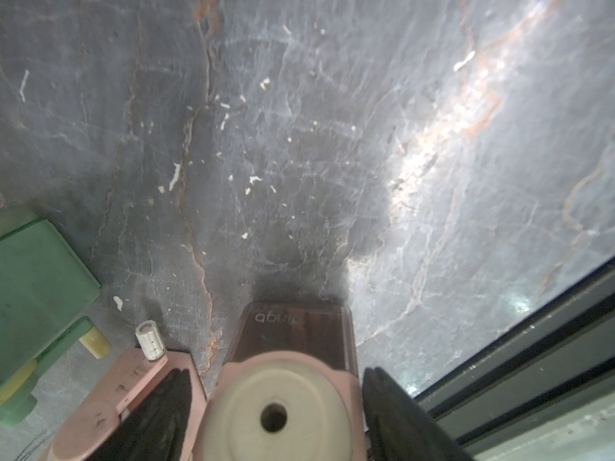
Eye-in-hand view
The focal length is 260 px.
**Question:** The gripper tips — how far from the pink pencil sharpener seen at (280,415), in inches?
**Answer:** ~0.5 inches

